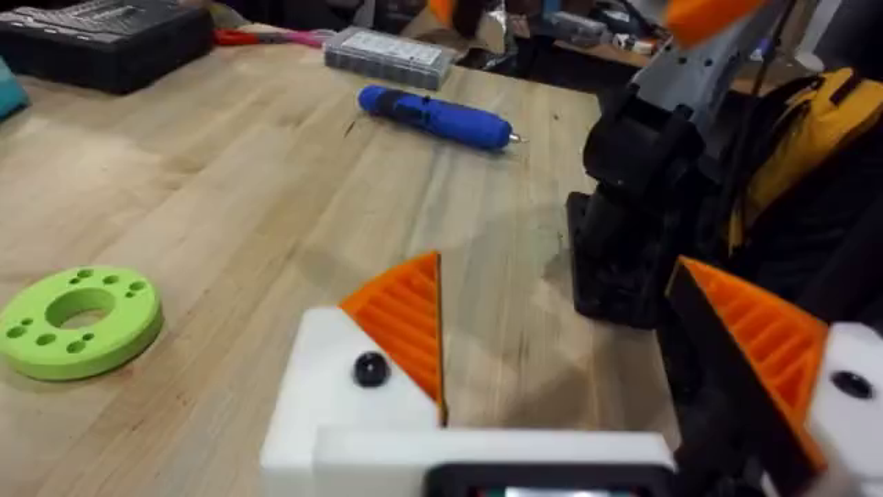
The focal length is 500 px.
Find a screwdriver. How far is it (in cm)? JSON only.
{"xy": [435, 118], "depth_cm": 63.7}
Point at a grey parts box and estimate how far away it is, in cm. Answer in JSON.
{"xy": [391, 55], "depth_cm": 78.4}
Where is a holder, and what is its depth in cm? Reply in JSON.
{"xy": [127, 329], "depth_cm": 31.7}
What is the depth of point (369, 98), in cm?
65.7
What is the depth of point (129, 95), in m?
0.614
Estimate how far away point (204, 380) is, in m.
0.320
